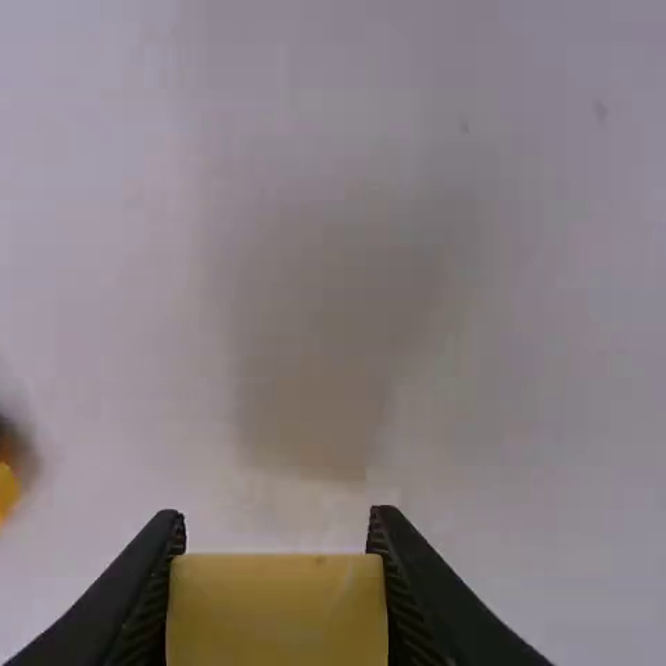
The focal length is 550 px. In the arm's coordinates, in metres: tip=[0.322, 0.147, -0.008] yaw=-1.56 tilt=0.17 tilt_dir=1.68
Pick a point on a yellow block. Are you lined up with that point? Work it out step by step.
Yellow block: pixel (278, 609)
Spot straight below the gripper: (283, 538)
Offset right in the picture ≈ 0.003 m
Offset up in the picture ≈ 0.006 m (measured parallel to the ground, though from here the point appears below the landing spot)
Picture right, in the arm's axes = (cos(yaw), sin(yaw)) = (cos(-1.56), sin(-1.56)) = (0.011, -1.000)
Picture up, in the arm's axes = (-sin(yaw), cos(yaw)) = (1.000, 0.011)
Move = offset right × picture right + offset up × picture up = 0.003 × (0.011, -1.000) + 0.006 × (1.000, 0.011) = (0.006, -0.003) m
Target = tip + move = (0.322, 0.147) + (0.006, -0.003) = (0.328, 0.144) m
Distance to move = √(0.006² + (-0.003)²) = 0.007 m
Lined up (within 0.02 m)? 0.007 < 0.02, so yes
